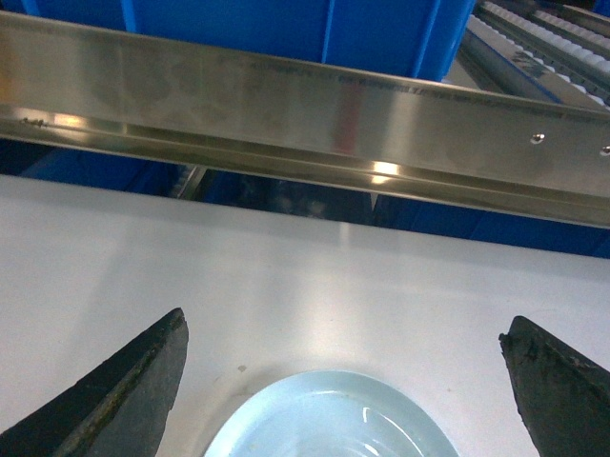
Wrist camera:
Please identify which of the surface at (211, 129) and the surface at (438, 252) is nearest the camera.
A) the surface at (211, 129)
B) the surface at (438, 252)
A
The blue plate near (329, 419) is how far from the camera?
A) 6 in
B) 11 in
B
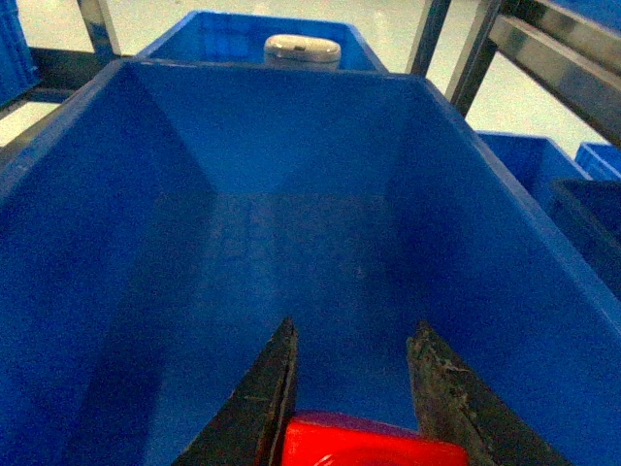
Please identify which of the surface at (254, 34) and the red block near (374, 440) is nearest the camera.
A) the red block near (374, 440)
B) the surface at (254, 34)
A
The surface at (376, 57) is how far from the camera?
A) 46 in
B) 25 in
B
